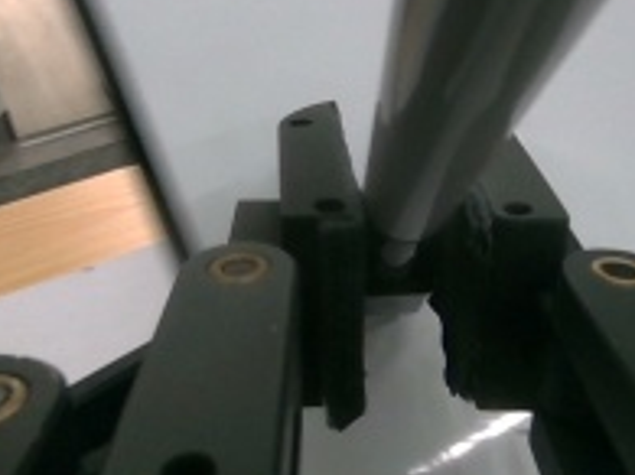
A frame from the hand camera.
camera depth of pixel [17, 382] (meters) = 0.07
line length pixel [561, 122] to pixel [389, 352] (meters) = 0.06
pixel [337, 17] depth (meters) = 0.13
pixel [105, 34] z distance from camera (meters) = 0.12
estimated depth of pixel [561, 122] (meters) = 0.14
